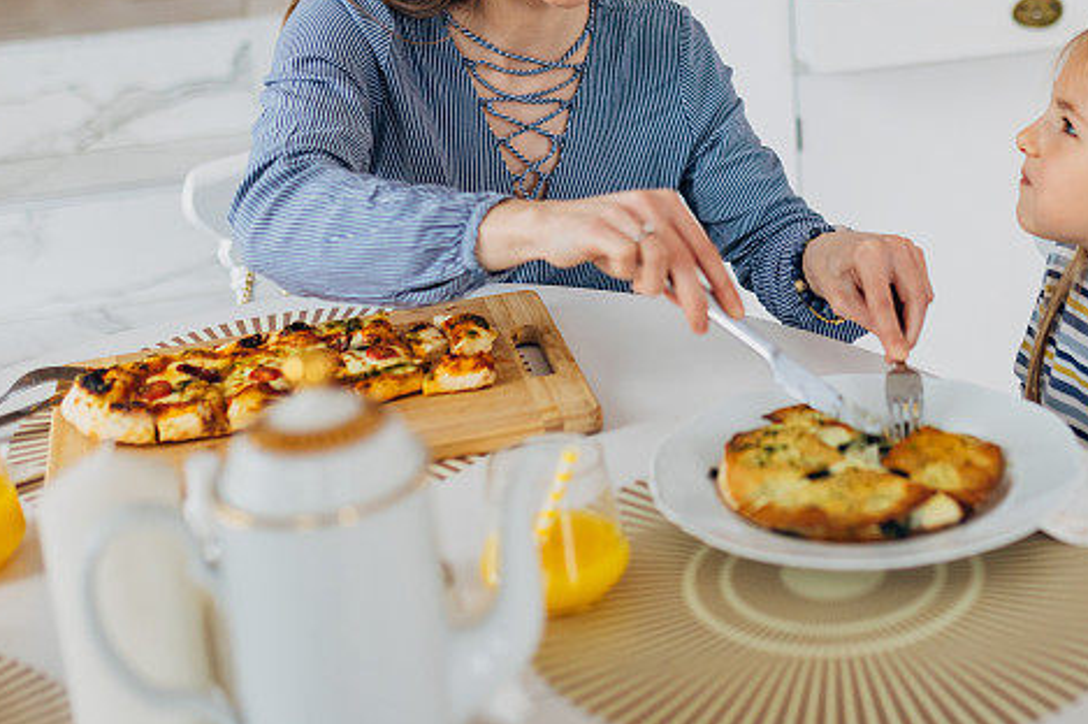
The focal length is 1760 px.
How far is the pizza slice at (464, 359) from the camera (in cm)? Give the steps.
Edge pixels: (462, 314), (461, 392)
True span ~ 5.5 cm
Span in pixels = sqrt((462 - 461)**2 + (392 - 314)**2) = 78 px
Distance from the camera = focal length * true span / span in pixels = 1760 * 5.5 / 78 = 124.1 cm
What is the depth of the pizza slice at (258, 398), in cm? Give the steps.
Edge pixels: (225, 410), (290, 358)
True span ~ 5.6 cm
Span in pixels = sqrt((290 - 225)**2 + (410 - 358)**2) = 83 px
Distance from the camera = focal length * true span / span in pixels = 1760 * 5.6 / 83 = 118.7 cm
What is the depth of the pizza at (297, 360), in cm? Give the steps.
Edge pixels: (60, 415), (498, 335)
True span ~ 30.8 cm
Span in pixels = sqrt((498 - 60)**2 + (415 - 335)**2) = 445 px
Distance from the camera = focal length * true span / span in pixels = 1760 * 30.8 / 445 = 121.8 cm
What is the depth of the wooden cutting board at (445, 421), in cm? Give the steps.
Edge pixels: (45, 439), (593, 386)
True span ~ 37.1 cm
Span in pixels = sqrt((593 - 45)**2 + (439 - 386)**2) = 551 px
Distance from the camera = focal length * true span / span in pixels = 1760 * 37.1 / 551 = 118.5 cm
